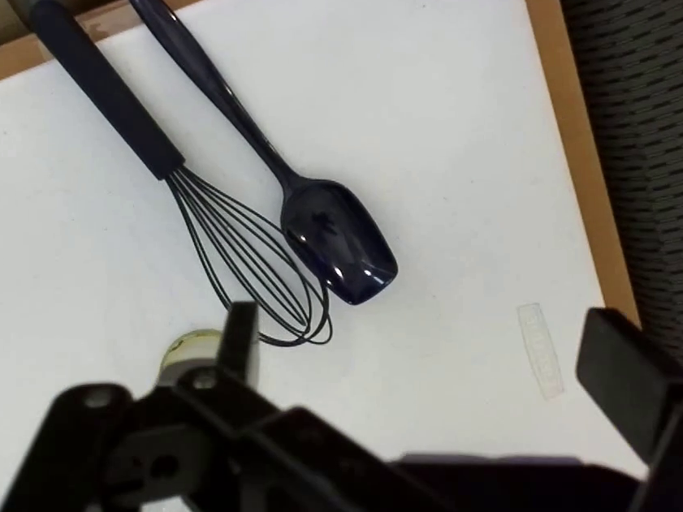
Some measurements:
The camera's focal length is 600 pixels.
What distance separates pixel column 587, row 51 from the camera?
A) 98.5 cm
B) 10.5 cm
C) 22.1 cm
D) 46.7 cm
D
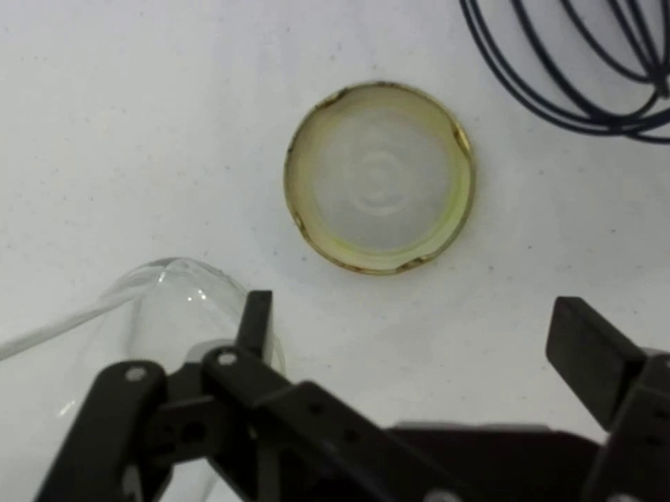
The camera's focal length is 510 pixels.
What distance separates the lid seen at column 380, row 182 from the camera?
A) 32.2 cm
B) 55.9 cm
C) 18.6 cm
C
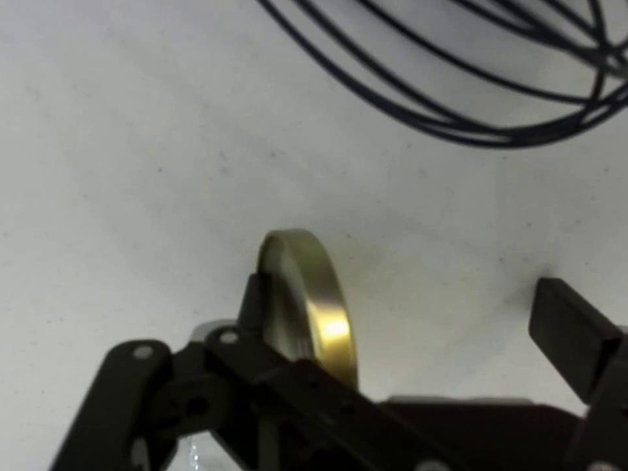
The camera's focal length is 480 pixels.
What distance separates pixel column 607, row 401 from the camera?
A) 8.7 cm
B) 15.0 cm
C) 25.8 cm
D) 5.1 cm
A
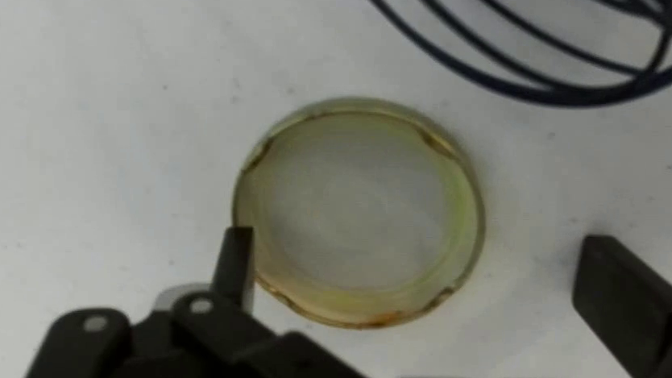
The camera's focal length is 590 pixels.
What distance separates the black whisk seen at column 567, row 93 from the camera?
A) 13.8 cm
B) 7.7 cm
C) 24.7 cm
A
